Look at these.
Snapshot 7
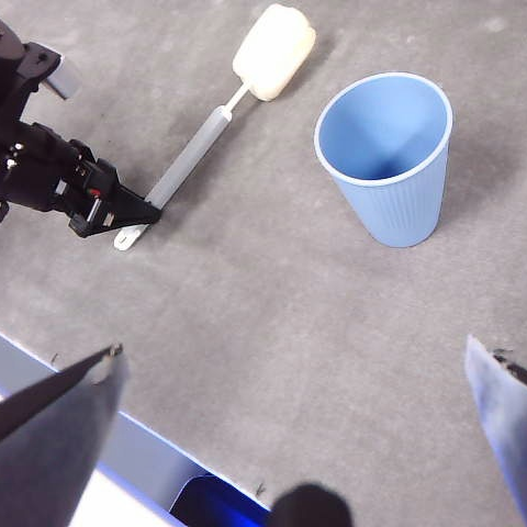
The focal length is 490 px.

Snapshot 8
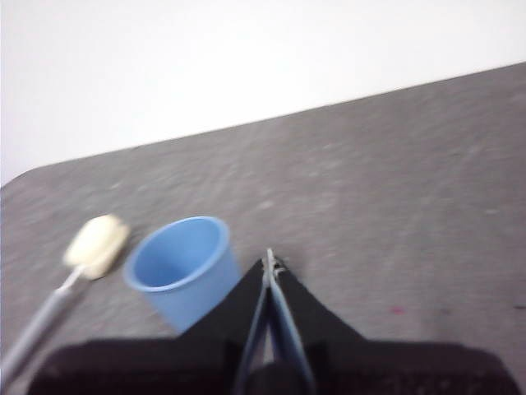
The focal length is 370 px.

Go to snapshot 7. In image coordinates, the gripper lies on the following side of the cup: left.
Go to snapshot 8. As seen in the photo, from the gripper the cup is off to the left.
